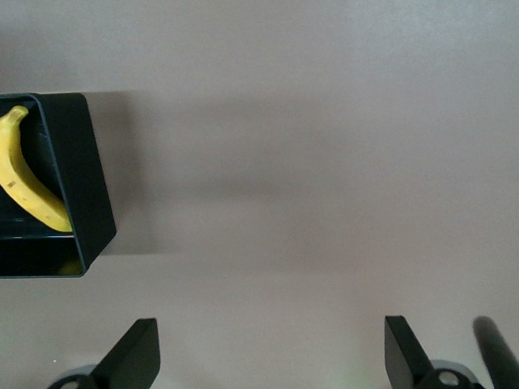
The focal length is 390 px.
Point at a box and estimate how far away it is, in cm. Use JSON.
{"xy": [81, 202], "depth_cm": 50.0}
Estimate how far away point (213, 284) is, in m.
0.618
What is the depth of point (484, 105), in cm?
49.5
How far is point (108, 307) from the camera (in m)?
0.651
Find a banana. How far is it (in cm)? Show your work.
Pixel: (22, 181)
Edge pixels: (0, 117), (41, 222)
Size in pixels = sqrt((41 - 0)^2 + (222 - 117)^2) = 113 px
True size ≈ 15.4 cm
Depth = focal length * true size / size in pixels = 390 * 15.4 / 113 = 53.2 cm
